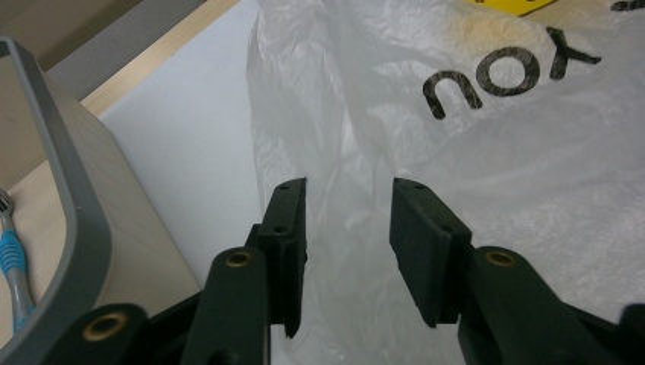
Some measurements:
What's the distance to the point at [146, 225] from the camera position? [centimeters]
18.4 cm
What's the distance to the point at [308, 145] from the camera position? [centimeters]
21.2 cm
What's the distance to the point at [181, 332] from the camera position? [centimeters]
6.7 cm
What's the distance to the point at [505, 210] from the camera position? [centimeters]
15.8 cm
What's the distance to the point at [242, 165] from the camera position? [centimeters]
22.5 cm
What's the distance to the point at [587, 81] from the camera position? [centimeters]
17.8 cm
